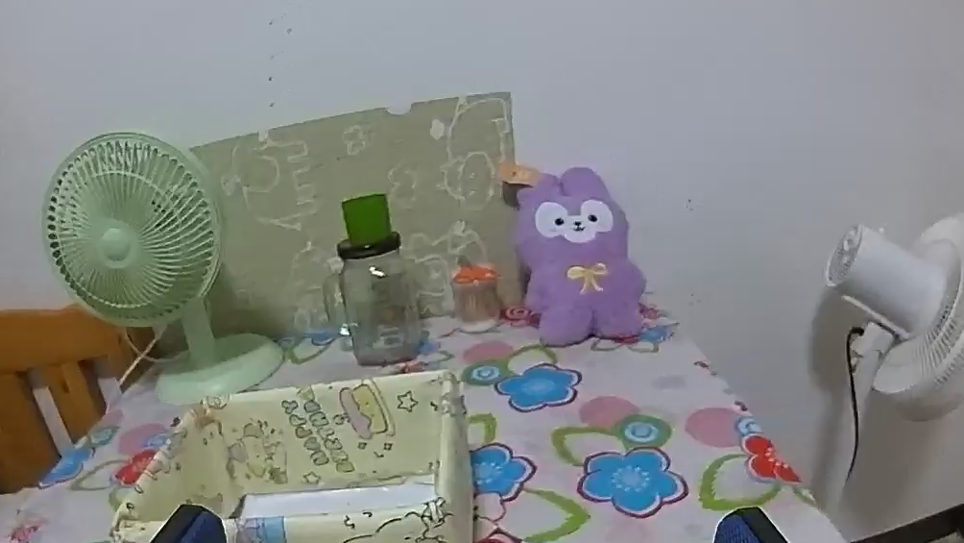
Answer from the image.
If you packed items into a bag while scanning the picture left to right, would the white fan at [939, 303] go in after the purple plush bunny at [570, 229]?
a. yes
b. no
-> a
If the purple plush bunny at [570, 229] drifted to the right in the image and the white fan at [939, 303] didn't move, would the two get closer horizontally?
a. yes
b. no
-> a
